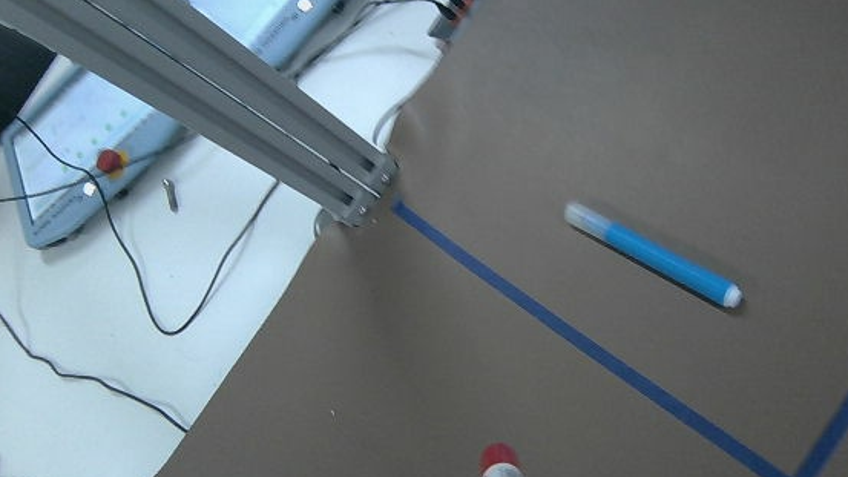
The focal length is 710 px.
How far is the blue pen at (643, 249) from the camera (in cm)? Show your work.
Real size ≈ 14.4 cm
Opposite edges: (566, 209), (740, 301)
Apparent size = √((740 - 566)² + (301 - 209)²) = 197 px
Distance from the camera = focal length × real size / apparent size = 710 × 14.4 / 197 = 51.9 cm
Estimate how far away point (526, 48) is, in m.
0.616
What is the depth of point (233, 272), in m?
0.813
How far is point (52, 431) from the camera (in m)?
0.842
